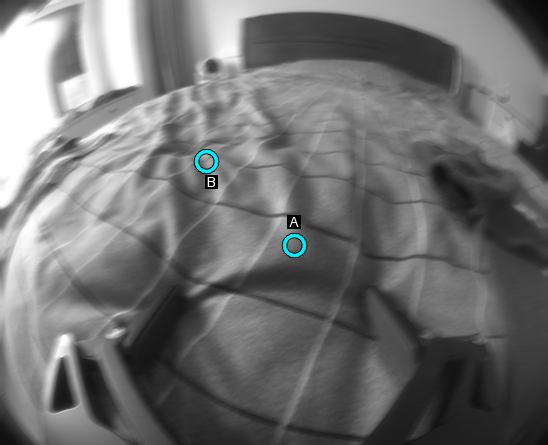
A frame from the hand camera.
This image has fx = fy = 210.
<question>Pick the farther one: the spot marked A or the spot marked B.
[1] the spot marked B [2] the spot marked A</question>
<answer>1</answer>
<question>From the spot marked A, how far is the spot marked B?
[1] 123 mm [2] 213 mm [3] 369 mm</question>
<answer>1</answer>
